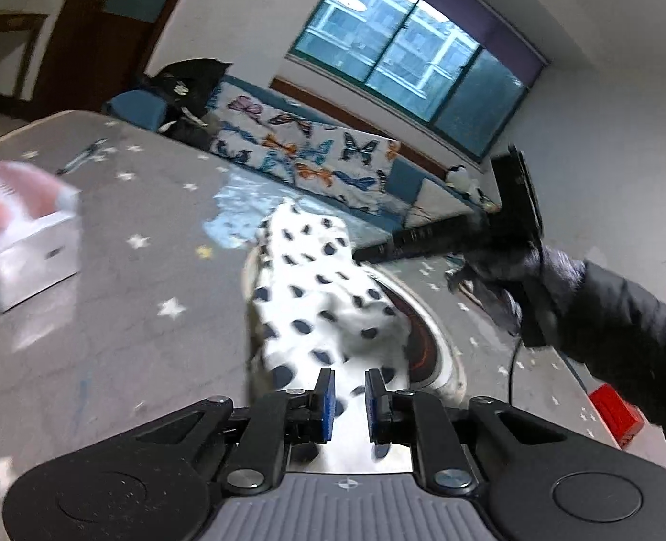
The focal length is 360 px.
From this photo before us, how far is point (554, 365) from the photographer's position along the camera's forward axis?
2.204 ft

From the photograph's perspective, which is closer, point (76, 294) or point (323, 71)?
point (76, 294)

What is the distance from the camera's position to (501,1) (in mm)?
2063

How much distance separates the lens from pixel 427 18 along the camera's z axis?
2412 millimetres

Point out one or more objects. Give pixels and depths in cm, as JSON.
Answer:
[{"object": "polka-dot garment", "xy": [318, 299], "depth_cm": 39.7}]

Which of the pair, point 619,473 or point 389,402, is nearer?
point 619,473

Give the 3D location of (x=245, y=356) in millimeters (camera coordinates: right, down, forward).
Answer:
(-75, 72, 291)

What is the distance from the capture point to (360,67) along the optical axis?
102.96 inches

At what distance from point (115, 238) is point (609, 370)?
0.52 meters

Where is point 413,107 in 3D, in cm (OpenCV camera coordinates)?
(68.8, -144.7, 285.9)

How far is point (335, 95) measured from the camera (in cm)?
245.7

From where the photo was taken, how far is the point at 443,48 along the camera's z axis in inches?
101.78

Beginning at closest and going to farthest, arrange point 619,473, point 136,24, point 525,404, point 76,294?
point 619,473 → point 76,294 → point 525,404 → point 136,24

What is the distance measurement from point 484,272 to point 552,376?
500 mm

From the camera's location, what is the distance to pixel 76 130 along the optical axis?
0.46 metres

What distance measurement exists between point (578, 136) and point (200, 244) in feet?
9.67

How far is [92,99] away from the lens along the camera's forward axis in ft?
5.93

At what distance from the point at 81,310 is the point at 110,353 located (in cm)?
4.9
